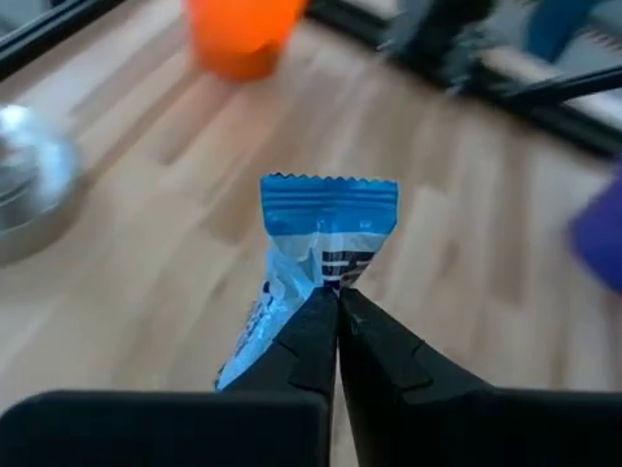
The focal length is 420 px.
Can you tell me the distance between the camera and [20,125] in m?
0.32

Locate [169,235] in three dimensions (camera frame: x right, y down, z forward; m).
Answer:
(-0.119, 0.002, 0.348)

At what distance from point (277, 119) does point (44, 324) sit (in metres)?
0.30

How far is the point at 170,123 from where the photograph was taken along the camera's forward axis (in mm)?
415

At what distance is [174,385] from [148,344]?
3.5 centimetres

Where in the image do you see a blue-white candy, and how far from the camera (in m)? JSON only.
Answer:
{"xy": [319, 253], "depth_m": 0.109}

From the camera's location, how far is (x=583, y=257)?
46.1 cm

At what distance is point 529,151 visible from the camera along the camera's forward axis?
21.83 inches

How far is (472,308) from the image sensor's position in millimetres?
390

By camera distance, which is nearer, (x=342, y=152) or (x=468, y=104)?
(x=342, y=152)

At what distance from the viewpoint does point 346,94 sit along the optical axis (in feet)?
1.70

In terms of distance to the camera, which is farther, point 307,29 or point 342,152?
point 307,29

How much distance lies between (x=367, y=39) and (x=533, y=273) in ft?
1.24

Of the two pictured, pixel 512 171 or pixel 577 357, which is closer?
pixel 577 357

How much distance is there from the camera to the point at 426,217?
0.44 m

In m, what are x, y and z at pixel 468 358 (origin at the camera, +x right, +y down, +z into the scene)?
(0.134, 0.107, 0.359)

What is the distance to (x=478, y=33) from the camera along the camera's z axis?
1.847 ft

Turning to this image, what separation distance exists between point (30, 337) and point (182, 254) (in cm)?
11.9
